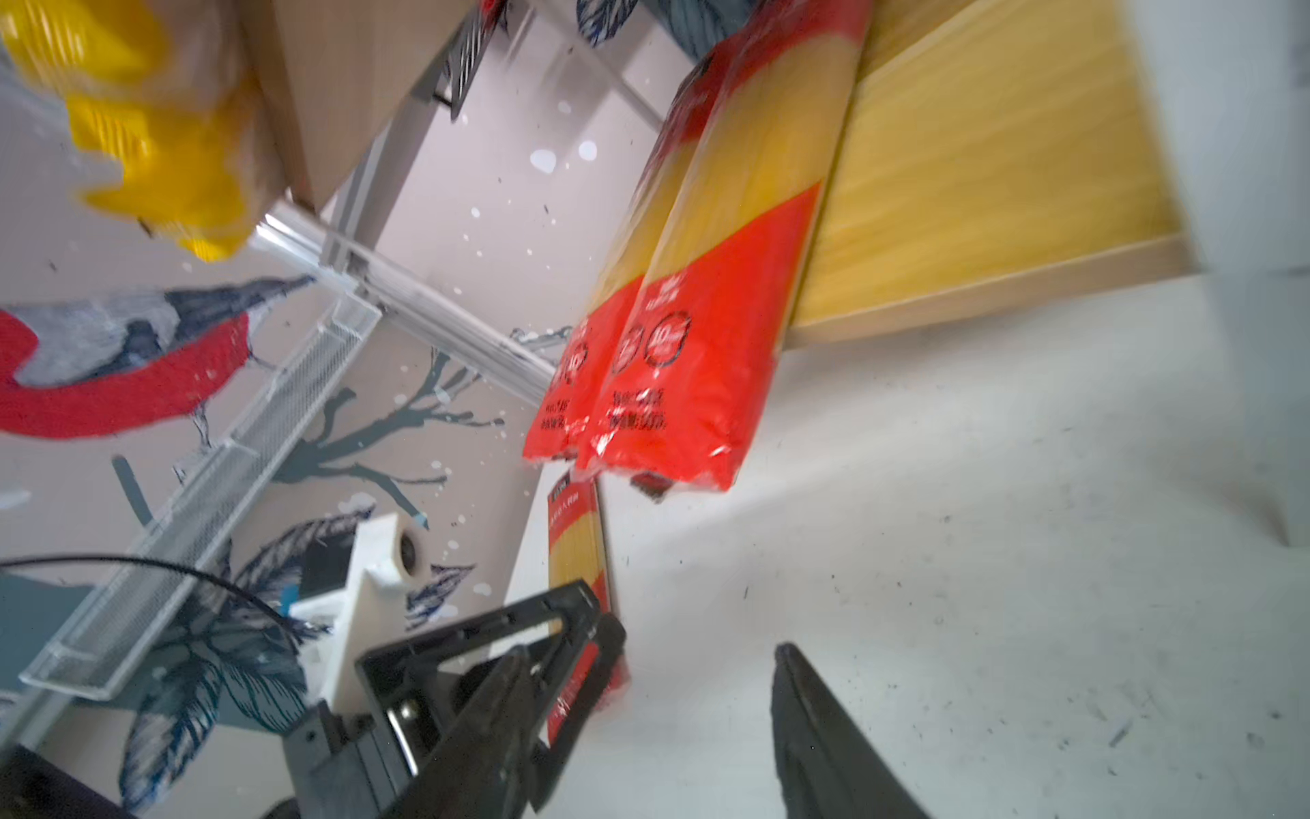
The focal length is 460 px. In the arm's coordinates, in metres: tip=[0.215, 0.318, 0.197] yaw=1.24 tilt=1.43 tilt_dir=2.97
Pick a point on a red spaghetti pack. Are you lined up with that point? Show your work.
Red spaghetti pack: pixel (684, 390)
Going straight down, the gripper lands at: (1020, 813)
Offset right in the image ≈ 0.015 m (measured parallel to the ground, though from here the point appears left of the landing spot)
Offset up in the image ≈ 0.075 m
Image right, in the arm's axes = (cos(yaw), sin(yaw)) = (cos(1.24), sin(1.24)) = (0.325, 0.946)
Image up, in the arm's axes = (-sin(yaw), cos(yaw)) = (-0.946, 0.325)
Move = offset right * image right + offset up * image up = 0.015 * (0.325, 0.946) + 0.075 * (-0.946, 0.325) = (-0.066, 0.039) m
New position = tip + move = (0.215, 0.318) + (-0.066, 0.039) = (0.149, 0.357) m
Length of the move = sqrt((-0.066)^2 + 0.039^2) = 0.077 m
Lined up (within 0.02 m)? 0.077 >= 0.02, so no
